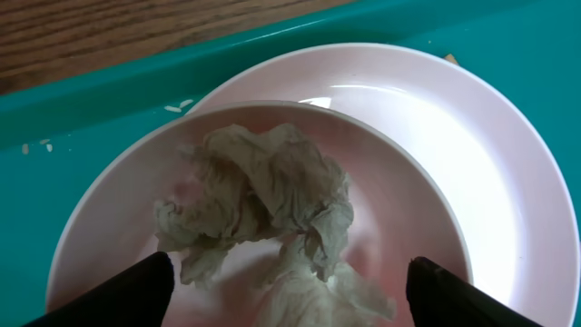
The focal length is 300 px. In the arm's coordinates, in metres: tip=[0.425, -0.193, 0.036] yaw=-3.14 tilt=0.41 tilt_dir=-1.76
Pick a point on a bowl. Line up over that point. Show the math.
Bowl: at (107, 251)
Going straight down, the gripper lands at: (283, 241)
Error right in the image ~ -0.056 m
Error up in the image ~ 0.007 m, ignoring height (the point only appears below the landing spot because of the viewpoint)
Image right, in the arm's axes = (cos(yaw), sin(yaw)) = (cos(-3.14), sin(-3.14)) = (-1.000, -0.002)
Image up, in the arm's axes = (-sin(yaw), cos(yaw)) = (0.002, -1.000)
Move = error right * image right + error up * image up = -0.056 * (-1.000, -0.002) + 0.007 * (0.002, -1.000) = (0.056, -0.007) m
New position = tip + move = (0.425, -0.193) + (0.056, -0.007) = (0.481, -0.200) m
Distance to move = sqrt(0.056**2 + (-0.007)**2) = 0.056 m
Lined up to begin with (within 0.02 m)? 0.056 >= 0.02, so no
